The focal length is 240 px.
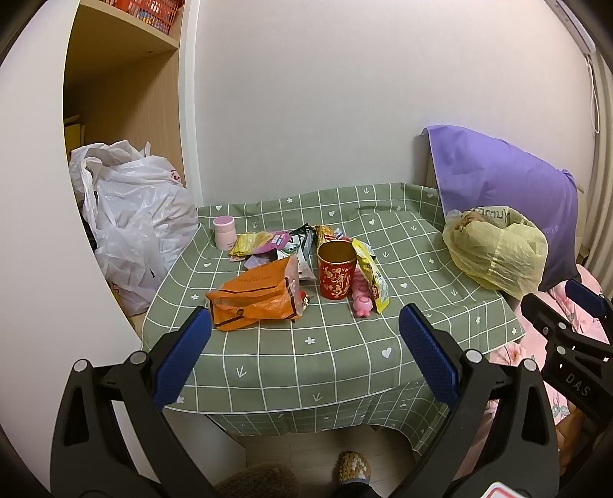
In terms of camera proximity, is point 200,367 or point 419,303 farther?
point 419,303

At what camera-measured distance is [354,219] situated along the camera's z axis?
0.561 meters

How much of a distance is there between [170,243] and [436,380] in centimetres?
42.8

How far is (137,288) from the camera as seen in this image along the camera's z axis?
292 mm

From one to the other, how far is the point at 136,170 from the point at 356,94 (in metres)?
0.497

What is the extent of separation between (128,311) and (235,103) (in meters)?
0.477

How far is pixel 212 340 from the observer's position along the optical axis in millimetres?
292

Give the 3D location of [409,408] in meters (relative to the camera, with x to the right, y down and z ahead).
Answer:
(0.247, 0.381, 0.412)

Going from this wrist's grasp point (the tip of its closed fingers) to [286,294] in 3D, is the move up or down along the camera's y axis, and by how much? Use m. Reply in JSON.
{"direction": "down", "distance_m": 0.027}

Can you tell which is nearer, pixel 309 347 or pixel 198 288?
pixel 309 347

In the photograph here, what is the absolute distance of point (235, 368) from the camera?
266 millimetres

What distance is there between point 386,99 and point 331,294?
47.4 cm

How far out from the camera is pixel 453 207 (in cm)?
50.0

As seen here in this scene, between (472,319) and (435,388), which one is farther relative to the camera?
(472,319)

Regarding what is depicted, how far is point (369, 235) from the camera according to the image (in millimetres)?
532

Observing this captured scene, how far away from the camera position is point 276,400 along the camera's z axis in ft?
0.853

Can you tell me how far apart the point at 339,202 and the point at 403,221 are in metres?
0.162

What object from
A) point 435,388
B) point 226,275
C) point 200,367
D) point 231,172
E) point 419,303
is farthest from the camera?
point 231,172

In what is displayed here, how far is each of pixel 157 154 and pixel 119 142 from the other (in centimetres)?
14.6

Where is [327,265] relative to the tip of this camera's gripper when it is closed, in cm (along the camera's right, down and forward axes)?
(3.5, -0.6, 21.2)

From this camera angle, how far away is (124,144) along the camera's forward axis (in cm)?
29.3

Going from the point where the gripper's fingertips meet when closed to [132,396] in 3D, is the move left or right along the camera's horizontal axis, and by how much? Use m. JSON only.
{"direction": "left", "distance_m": 0.050}

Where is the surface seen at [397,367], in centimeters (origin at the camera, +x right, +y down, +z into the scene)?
(13.0, 16.7, 27.4)

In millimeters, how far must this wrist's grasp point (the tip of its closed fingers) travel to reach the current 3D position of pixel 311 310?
240

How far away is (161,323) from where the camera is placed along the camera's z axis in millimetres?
306

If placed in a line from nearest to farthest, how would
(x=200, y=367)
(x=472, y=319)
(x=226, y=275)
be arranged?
(x=200, y=367)
(x=472, y=319)
(x=226, y=275)

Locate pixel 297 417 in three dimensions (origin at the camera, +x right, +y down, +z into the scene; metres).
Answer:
(-0.011, 0.355, 0.394)
